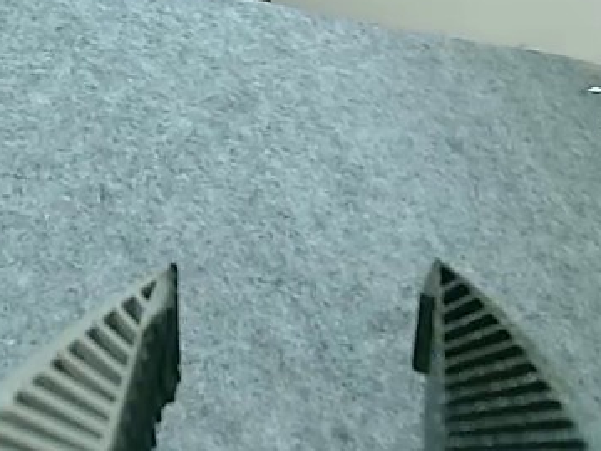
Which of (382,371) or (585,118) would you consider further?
(585,118)

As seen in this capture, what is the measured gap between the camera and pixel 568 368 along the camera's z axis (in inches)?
11.19

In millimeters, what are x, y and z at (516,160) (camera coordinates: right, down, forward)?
(101, -31, 358)

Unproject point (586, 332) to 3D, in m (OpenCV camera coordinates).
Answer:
(0.110, 0.041, 0.300)

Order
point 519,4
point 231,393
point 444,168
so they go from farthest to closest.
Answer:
point 519,4 → point 444,168 → point 231,393

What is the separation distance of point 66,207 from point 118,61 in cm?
8.1

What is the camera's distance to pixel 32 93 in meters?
0.27

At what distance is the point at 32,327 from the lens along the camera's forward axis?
21.4 cm

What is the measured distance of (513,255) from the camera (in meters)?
0.31

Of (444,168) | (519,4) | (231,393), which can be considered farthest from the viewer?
(519,4)

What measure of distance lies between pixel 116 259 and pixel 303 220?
0.243 ft

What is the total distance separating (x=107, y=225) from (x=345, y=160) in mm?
109

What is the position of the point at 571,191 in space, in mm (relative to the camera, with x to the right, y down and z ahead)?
(126, -16, 357)

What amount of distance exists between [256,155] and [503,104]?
155 mm

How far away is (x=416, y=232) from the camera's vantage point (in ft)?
0.99

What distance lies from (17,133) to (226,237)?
0.266ft

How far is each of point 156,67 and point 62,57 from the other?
3.8cm

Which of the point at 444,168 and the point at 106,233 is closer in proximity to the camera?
the point at 106,233

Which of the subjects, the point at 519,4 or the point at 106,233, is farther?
the point at 519,4

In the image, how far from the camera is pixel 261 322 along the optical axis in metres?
0.24

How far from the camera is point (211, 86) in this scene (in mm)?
312

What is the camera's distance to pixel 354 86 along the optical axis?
0.35 m

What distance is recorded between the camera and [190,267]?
24.8 cm
